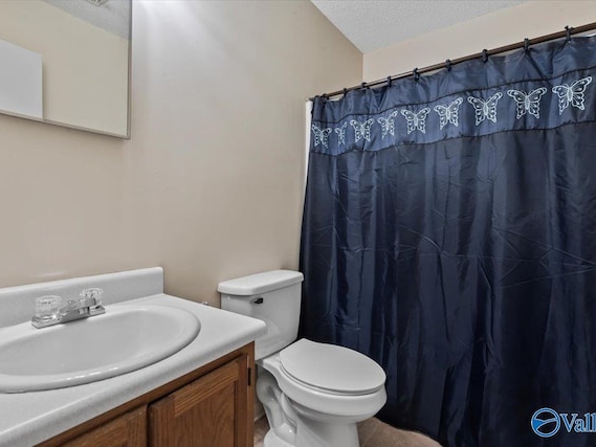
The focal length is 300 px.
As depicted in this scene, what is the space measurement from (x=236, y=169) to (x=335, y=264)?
777mm

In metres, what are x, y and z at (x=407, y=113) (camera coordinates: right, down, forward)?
(0.56, -0.56, 1.52)

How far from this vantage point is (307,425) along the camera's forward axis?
1.25 m

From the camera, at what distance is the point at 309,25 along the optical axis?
1876 mm

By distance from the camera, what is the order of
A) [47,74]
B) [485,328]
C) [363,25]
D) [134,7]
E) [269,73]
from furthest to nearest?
[363,25]
[269,73]
[485,328]
[134,7]
[47,74]

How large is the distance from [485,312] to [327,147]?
46.7 inches

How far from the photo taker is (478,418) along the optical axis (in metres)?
1.35

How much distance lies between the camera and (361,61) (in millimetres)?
2434

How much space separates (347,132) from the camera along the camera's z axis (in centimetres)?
173

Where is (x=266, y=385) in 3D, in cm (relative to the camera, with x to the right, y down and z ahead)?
(-16, 82, 150)

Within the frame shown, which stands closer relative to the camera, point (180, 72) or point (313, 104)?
point (180, 72)

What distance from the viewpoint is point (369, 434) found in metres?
1.53

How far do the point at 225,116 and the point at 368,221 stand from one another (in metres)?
0.91

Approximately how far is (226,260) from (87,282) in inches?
22.5

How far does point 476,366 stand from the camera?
1362 millimetres

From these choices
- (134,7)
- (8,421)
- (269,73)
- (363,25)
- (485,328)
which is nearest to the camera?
(8,421)

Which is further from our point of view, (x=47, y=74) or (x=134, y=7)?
(x=134, y=7)

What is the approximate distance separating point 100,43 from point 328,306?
156 cm

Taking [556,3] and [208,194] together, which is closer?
[208,194]

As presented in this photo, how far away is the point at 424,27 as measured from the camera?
207cm

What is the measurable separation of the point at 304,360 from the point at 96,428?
0.91 metres

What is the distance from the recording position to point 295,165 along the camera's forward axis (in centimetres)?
180

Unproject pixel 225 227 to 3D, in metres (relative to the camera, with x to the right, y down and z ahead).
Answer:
(-0.33, 0.02, 1.40)
